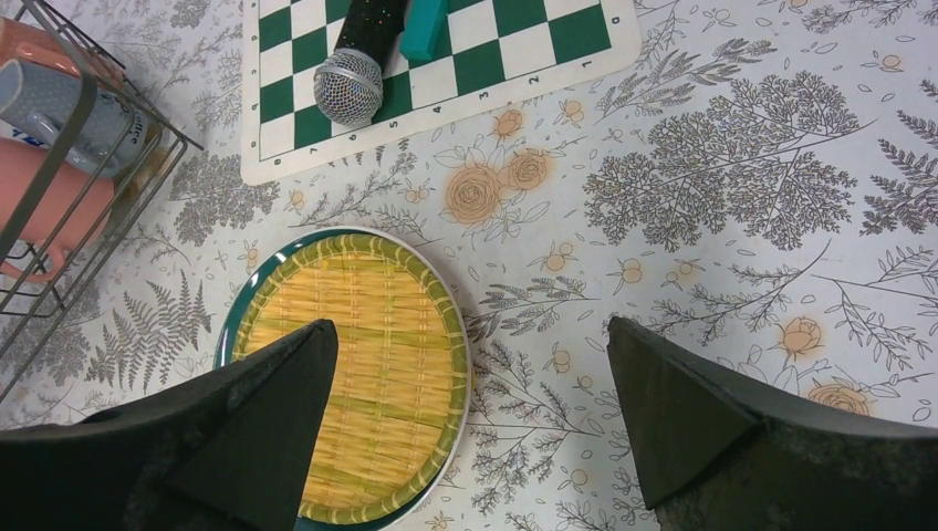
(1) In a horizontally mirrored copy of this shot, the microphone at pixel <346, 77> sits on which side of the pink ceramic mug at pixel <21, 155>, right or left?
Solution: left
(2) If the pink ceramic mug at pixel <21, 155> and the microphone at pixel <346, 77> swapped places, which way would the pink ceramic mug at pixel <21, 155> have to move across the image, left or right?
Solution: right
